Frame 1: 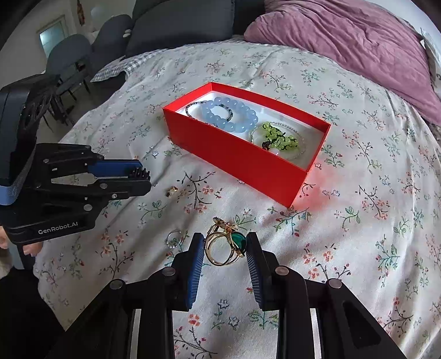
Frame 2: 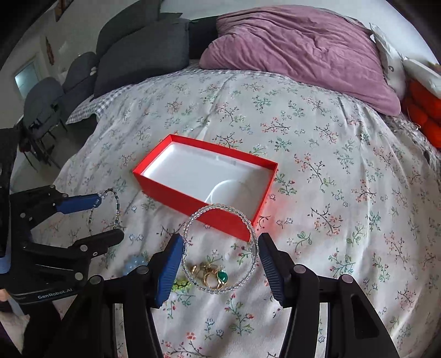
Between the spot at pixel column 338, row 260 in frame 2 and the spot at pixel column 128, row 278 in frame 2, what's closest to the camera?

That's the spot at pixel column 128, row 278 in frame 2.

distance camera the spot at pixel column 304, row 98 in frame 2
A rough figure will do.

Depth: 13 inches.

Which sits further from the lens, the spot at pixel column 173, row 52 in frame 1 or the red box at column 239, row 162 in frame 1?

I'd go with the spot at pixel column 173, row 52 in frame 1.

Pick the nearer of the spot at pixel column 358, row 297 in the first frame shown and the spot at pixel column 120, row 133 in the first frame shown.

The spot at pixel column 358, row 297 in the first frame shown, by the look of it.

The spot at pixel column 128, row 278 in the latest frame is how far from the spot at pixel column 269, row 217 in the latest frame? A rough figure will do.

Roughly 8 inches in a straight line.

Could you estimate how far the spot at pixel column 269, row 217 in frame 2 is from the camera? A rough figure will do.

It's 9 inches away.

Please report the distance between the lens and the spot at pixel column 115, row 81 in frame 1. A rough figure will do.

28 inches, roughly.

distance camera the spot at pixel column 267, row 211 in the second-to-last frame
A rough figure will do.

Somewhere near 7 inches.

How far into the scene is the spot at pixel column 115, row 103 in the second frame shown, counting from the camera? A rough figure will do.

Estimated at 21 inches.

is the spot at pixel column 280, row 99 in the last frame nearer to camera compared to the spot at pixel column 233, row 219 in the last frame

No

